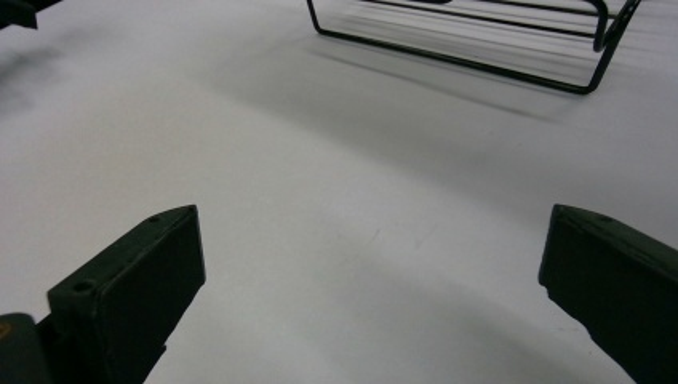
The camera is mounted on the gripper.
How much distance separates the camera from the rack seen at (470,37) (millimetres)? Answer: The estimated depth of the rack seen at (470,37) from the camera is 237 millimetres.
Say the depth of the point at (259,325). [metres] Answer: The point at (259,325) lies at roughly 0.139 metres from the camera.
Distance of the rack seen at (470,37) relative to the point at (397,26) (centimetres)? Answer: The actual distance between the point at (397,26) and the rack seen at (470,37) is close to 5.8 centimetres.
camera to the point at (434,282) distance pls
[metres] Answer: The point at (434,282) sits 0.137 metres from the camera.
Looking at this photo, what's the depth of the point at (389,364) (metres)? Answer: Seen from the camera, the point at (389,364) lies at a depth of 0.122 metres.
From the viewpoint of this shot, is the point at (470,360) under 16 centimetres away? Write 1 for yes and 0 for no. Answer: 1
